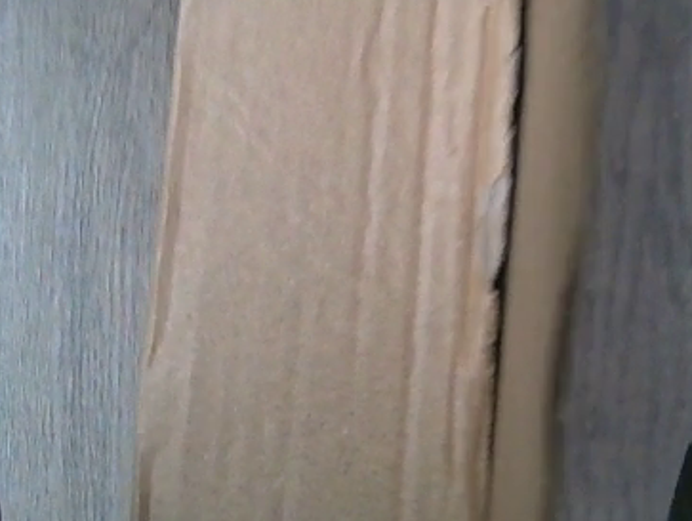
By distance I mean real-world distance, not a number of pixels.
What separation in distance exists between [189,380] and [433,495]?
0.117 feet

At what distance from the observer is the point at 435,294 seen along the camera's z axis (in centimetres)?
10.2

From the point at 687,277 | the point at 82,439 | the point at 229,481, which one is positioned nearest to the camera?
the point at 229,481

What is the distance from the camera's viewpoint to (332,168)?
0.101 m

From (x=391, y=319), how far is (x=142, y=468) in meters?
0.038

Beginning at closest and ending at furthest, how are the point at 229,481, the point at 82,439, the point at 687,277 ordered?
the point at 229,481 → the point at 82,439 → the point at 687,277

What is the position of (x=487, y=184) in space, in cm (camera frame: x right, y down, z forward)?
(1.9, -1.1, 10.2)

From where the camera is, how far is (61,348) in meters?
0.186

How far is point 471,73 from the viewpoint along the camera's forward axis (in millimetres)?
103

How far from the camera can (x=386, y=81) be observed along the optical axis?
0.335 ft

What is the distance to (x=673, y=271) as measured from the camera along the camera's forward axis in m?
0.207

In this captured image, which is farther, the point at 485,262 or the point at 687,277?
the point at 687,277

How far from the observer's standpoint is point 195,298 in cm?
10.0

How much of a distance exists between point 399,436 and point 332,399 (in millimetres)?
10

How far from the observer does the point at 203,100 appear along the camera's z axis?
101 millimetres

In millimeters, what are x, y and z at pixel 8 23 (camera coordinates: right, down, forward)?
(-87, -61, 186)

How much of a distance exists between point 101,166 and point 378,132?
109 millimetres

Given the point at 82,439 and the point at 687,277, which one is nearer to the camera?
the point at 82,439

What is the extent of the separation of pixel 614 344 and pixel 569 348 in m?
0.013

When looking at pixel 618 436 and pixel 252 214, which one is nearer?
pixel 252 214

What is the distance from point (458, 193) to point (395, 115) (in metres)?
0.014

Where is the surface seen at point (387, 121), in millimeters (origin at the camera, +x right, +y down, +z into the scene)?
(6, -19, 102)

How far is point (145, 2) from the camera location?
19.0 centimetres
